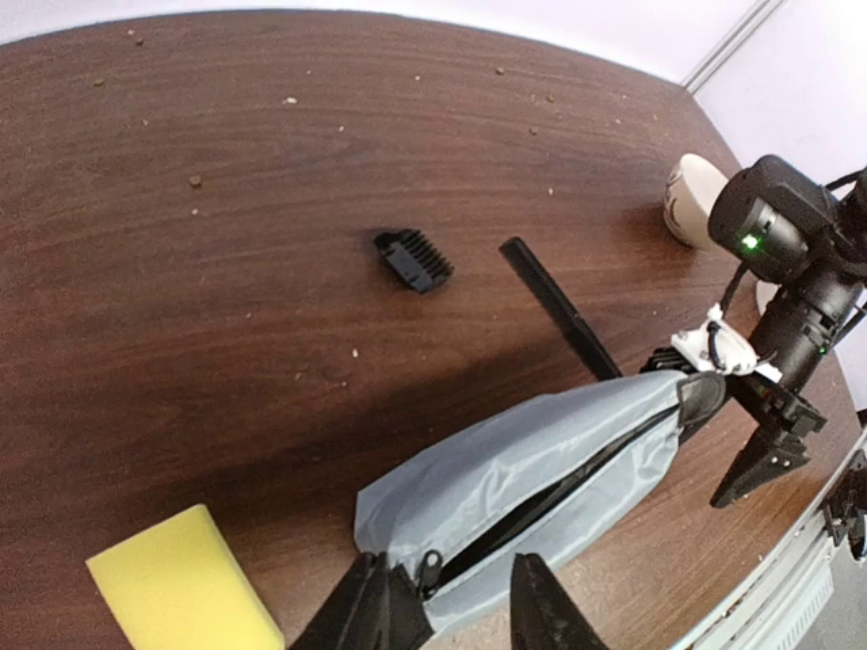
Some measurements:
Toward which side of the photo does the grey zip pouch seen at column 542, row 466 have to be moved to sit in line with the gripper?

left

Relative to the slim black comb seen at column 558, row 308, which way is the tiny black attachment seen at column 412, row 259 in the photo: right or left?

left

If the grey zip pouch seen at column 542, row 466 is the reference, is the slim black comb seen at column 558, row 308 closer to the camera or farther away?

farther

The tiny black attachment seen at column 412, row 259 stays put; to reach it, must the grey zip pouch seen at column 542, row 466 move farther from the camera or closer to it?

farther

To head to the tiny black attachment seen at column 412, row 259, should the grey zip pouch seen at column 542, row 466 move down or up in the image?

up

